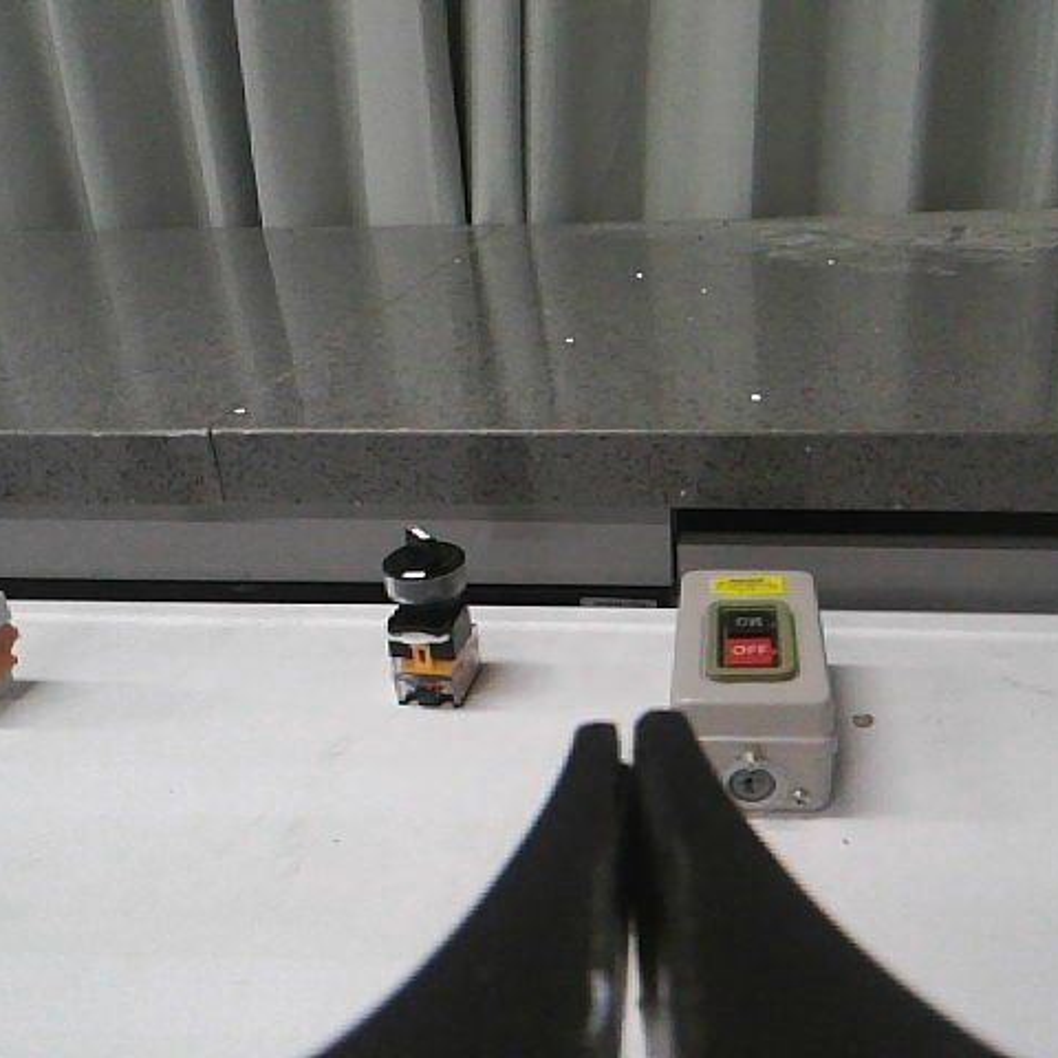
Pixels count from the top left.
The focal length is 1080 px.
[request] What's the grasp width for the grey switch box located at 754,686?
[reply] 6 cm.
